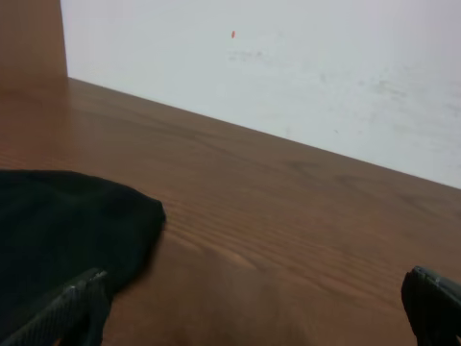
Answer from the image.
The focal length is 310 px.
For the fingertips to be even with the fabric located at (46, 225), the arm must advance 14 cm.
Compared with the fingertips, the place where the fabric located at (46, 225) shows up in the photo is higher.
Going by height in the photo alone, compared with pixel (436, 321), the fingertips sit higher.
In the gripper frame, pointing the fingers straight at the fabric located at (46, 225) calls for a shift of 17 cm left and 8 cm down.
